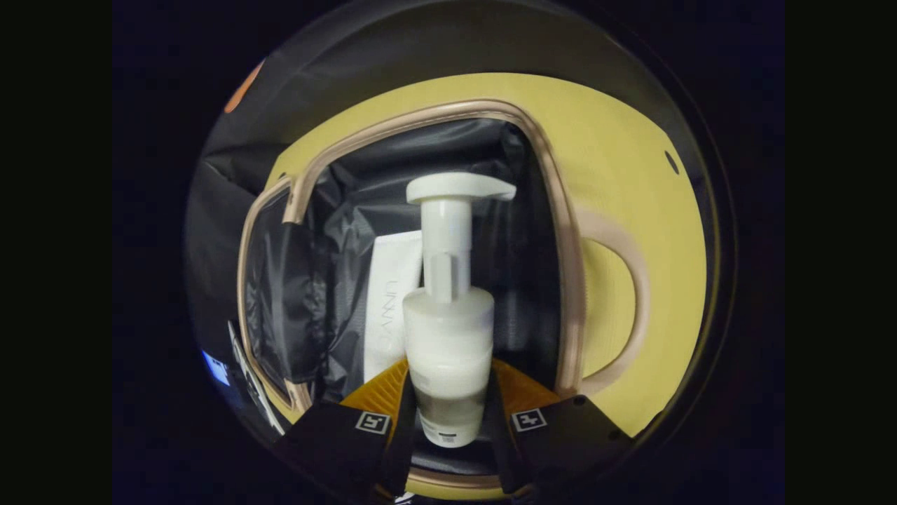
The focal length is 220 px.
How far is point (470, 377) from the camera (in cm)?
9.8
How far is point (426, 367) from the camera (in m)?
0.098
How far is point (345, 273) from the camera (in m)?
0.251
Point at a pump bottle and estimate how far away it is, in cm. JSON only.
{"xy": [448, 351], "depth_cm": 9.4}
